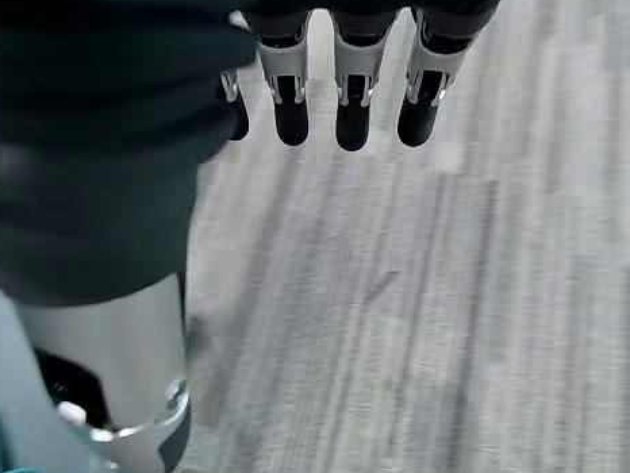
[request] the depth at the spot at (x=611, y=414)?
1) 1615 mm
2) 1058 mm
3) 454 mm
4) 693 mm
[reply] 3) 454 mm
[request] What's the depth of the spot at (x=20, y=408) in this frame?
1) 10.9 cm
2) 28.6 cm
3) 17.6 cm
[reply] 2) 28.6 cm
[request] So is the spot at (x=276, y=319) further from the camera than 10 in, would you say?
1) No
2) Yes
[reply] 2) Yes
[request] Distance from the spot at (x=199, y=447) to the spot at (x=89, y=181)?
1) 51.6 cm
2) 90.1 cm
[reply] 1) 51.6 cm
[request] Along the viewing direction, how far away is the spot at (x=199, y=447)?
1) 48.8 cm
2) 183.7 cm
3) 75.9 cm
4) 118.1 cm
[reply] 1) 48.8 cm
